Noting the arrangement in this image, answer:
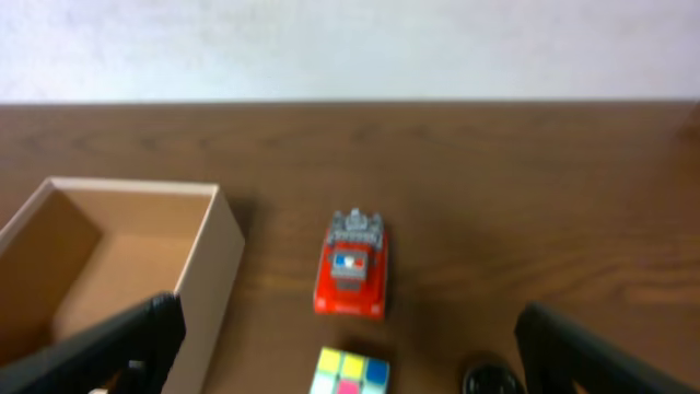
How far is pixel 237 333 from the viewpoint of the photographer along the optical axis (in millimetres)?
352

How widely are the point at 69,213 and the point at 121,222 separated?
0.164 feet

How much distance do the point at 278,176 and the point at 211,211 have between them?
0.167 m

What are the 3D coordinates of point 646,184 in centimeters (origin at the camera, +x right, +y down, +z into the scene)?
(38.5, -1.4, 45.1)

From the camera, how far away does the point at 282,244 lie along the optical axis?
16.36 inches

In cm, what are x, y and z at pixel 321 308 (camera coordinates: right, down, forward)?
(-2.4, 10.7, 33.6)

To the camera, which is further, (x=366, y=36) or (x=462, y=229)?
(x=366, y=36)

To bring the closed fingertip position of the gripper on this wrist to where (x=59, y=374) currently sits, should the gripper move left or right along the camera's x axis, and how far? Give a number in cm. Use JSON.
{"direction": "left", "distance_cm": 4.9}

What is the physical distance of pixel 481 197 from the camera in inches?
17.65

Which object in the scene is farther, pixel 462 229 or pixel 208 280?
pixel 462 229

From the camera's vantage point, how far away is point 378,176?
18.77 inches

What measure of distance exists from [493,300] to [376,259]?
134mm

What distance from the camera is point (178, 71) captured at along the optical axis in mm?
560

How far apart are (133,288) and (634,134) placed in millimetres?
689

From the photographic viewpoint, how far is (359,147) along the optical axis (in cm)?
51.4

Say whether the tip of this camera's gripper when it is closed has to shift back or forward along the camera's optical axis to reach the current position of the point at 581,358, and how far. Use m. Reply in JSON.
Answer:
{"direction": "back", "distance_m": 0.025}

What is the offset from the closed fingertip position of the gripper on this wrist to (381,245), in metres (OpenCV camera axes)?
(0.034, 0.014, 0.255)

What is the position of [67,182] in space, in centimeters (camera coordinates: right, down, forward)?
(-28.3, -1.4, 35.6)

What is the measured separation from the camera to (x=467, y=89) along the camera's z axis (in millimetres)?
559

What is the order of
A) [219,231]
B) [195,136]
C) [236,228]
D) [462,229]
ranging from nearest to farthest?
[219,231]
[236,228]
[462,229]
[195,136]

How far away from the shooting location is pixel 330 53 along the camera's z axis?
52.4cm

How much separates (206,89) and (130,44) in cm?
11.9

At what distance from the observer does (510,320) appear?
0.350 metres

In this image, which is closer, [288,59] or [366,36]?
[366,36]

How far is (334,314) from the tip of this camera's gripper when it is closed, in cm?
27.9

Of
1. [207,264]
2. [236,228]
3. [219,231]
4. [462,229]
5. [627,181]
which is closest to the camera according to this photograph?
[207,264]

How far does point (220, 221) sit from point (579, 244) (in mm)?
393
